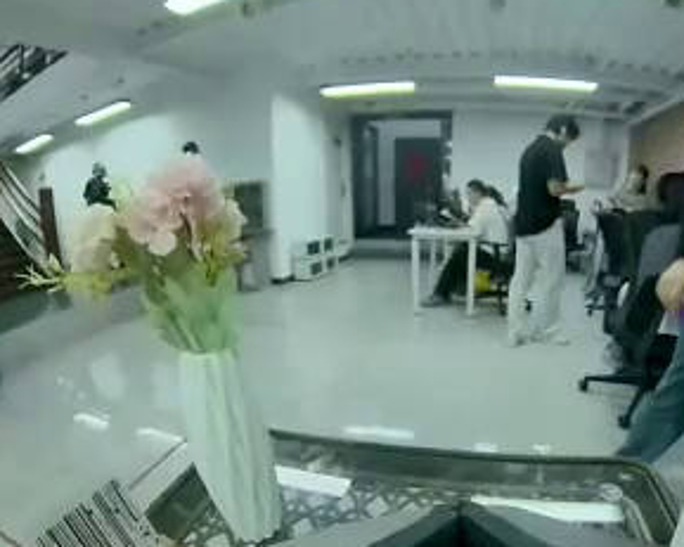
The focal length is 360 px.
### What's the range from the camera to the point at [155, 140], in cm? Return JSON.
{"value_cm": 470.3}

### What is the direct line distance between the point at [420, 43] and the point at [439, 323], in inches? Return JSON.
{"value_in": 127.8}

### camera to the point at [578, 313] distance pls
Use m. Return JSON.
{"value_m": 2.873}

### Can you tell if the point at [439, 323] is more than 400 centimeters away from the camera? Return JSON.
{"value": false}

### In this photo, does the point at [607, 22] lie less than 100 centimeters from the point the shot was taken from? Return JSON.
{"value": false}

